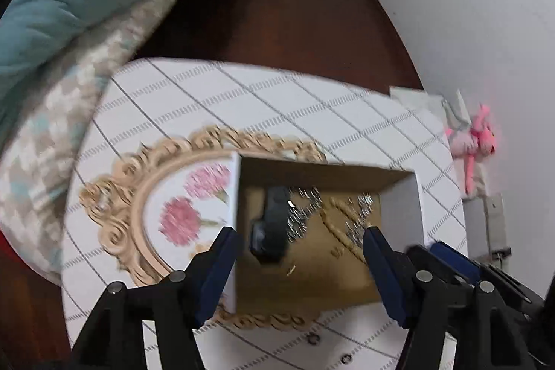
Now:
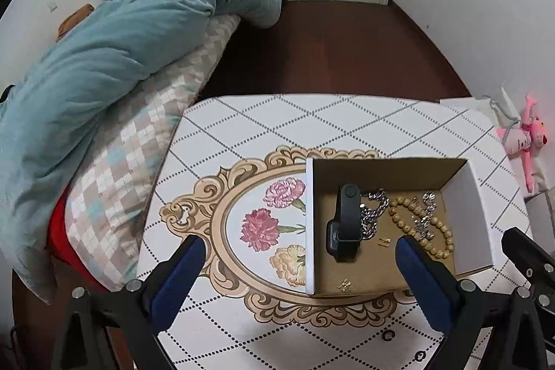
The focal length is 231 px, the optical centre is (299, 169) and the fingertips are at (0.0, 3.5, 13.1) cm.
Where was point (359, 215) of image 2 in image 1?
[286, 216]
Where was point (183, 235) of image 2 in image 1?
[101, 222]
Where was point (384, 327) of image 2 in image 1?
[309, 331]
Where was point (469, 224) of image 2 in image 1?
[405, 233]
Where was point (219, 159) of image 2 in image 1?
[141, 134]
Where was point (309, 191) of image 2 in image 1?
[233, 185]
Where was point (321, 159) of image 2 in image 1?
[250, 155]
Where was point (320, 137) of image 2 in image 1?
[255, 118]
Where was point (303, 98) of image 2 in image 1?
[243, 71]
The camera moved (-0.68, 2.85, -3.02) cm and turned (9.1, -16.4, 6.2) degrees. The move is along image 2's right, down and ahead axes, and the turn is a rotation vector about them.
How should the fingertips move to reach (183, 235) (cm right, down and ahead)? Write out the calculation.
Match in image 1: (101, 222)
Lens distortion: too large to triangulate
Depth ≈ 24.4 cm
Right of the camera ≈ -13.9 cm
Down from the camera ≈ 8.0 cm
Offset = (right, down, depth) − fingertips = (-13.9, 8.0, 24.4) − (0.0, 3.5, 13.1) = (-13.9, 4.5, 11.3) cm
Would closing now pinch that exact spot? no
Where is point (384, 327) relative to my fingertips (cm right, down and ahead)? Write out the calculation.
Match in image 1: (309, 331)
Lens distortion: large, but it mostly cancels out here
Corrected for the turn = (309, 331) rotated by (-9.1, 16.4, -6.2) degrees = (409, 402)
Disparity in y = 402 − 327 = 75 px
Pixels from centre = 402 − 169 = 233 px
Depth = (focal length × move down − pixels from centre × move ahead) ÷ disparity = (231 × 2.85 − 233 × (-3.02)) ÷ 75 = (658.35 − (-703.66)) ÷ 75 = 1362.01 ÷ 75 = 18.2 cm
Right of the camera ≈ 8.6 cm
Down from the camera ≈ 16.1 cm
Offset = (right, down, depth) − fingertips = (8.6, 16.1, 18.2) − (0.0, 3.5, 13.1) = (8.6, 12.6, 5.1) cm
Would closing now pinch that exact spot? no
